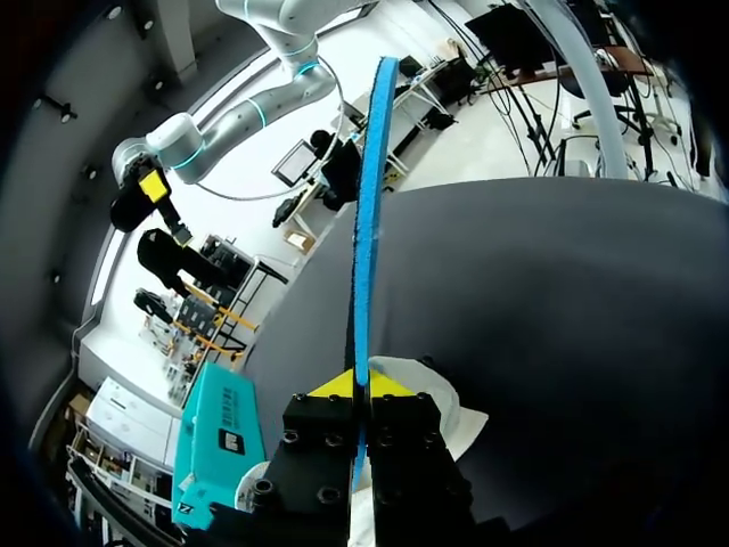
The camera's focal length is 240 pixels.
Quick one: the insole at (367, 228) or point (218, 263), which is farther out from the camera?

Probably point (218, 263).

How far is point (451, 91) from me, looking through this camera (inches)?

Roughly 118.4 in from the viewpoint.

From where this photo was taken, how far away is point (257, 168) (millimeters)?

Maybe 2634 mm.

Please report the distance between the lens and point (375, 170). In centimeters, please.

6.7 cm or so.

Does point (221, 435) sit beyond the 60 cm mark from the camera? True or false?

False.

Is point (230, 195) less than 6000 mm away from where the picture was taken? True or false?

True.

